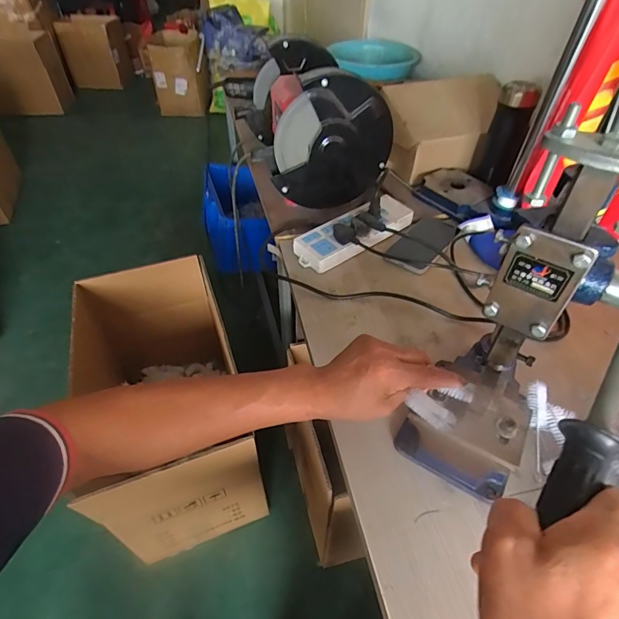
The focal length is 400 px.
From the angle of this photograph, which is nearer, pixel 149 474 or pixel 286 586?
pixel 149 474

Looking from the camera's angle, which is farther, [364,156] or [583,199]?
[364,156]

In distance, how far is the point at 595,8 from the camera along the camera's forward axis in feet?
1.753

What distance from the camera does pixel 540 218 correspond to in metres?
0.283

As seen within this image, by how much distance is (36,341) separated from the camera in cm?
151.1

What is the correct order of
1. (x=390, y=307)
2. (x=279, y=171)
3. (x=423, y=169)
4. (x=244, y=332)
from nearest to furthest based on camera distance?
(x=390, y=307), (x=279, y=171), (x=423, y=169), (x=244, y=332)

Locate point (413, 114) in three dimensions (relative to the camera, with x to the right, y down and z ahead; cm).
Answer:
(22.5, -42.2, 86.7)

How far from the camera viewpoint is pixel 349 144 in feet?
2.320

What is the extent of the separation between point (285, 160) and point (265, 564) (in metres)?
0.938

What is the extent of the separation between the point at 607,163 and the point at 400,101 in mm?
753

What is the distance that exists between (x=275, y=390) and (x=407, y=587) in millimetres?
212

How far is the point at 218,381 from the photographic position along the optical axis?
400 mm

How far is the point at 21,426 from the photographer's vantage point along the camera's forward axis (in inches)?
12.28

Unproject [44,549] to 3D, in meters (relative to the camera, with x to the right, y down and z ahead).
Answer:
(-0.629, 0.570, 0.953)

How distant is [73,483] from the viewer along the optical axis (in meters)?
0.358

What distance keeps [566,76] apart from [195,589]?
123.6 cm

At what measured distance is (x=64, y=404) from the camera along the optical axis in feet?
1.136

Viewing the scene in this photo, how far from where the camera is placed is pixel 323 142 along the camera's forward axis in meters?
0.681

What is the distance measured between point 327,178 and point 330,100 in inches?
5.17

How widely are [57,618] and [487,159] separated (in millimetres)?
1362

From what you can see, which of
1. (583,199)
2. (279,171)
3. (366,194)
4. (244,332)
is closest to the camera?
(583,199)

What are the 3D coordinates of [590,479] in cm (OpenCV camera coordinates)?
(16.6, 10.0, 23.7)
